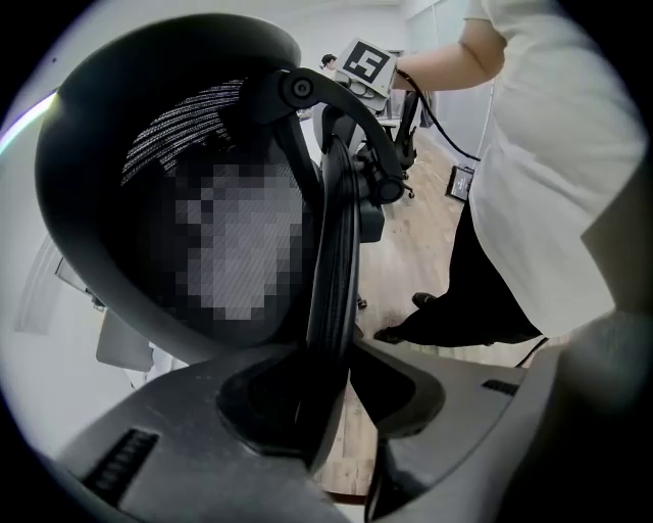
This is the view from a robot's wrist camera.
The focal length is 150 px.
For this image, determine the depth of pixel [422, 195].
[A] 160 centimetres
[B] 104 centimetres
[A] 160 centimetres
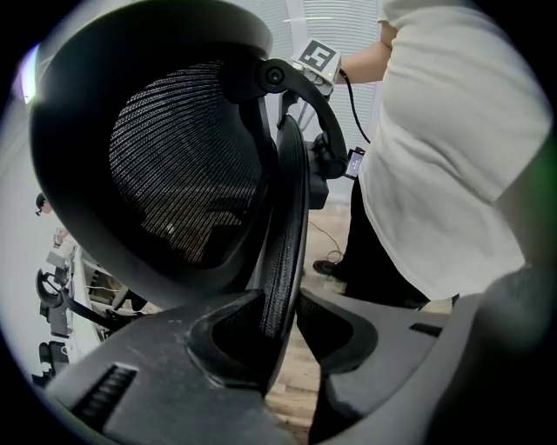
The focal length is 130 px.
For this image, determine the depth of pixel [340, 202].
[A] 31 centimetres
[B] 15 centimetres
[C] 146 centimetres
[D] 68 centimetres
[C] 146 centimetres
